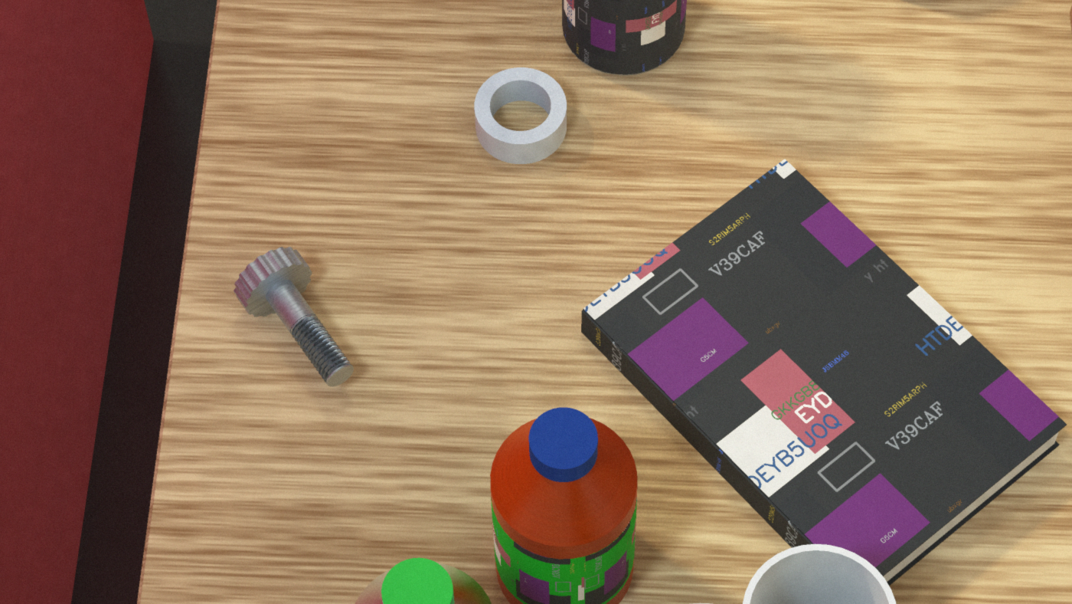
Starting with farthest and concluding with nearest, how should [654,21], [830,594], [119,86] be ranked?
[119,86] > [654,21] > [830,594]

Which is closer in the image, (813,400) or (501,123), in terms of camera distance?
(813,400)

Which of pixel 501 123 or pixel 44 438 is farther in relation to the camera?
pixel 44 438

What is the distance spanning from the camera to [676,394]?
1248 millimetres

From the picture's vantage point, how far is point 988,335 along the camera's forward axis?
1.288 metres

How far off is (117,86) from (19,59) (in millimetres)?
331

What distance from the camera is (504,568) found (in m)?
1.191

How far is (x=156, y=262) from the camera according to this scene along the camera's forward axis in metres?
2.090

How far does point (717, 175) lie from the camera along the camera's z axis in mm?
1337

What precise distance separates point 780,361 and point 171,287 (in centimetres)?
92.1

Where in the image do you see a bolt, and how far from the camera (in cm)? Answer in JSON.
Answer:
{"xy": [284, 298], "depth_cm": 127.3}

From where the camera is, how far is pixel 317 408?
4.176ft

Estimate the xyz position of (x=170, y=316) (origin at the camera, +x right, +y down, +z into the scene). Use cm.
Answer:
(-29.4, 1.1, 206.5)

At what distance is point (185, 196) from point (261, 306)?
0.853 meters

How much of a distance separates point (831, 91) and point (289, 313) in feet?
1.037

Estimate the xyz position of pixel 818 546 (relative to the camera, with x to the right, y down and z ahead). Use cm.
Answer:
(12.4, 10.7, 112.4)

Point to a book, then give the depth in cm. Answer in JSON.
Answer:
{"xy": [821, 377], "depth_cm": 125.2}

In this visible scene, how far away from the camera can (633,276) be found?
1282 mm

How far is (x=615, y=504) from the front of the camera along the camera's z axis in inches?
44.66
